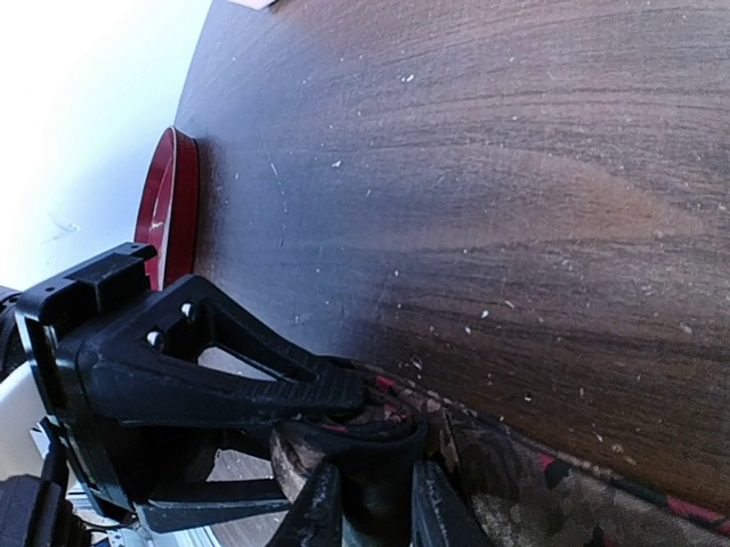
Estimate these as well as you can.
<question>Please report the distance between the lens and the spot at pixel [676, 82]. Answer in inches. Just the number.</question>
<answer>2.4</answer>
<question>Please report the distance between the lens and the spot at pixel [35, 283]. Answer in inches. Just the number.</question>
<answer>17.9</answer>
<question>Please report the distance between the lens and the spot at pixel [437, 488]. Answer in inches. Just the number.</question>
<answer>3.0</answer>
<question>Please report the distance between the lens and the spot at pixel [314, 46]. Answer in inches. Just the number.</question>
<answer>7.5</answer>
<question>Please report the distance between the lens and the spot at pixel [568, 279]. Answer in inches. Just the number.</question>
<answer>3.2</answer>
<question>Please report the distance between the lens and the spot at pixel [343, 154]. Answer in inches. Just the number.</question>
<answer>6.1</answer>
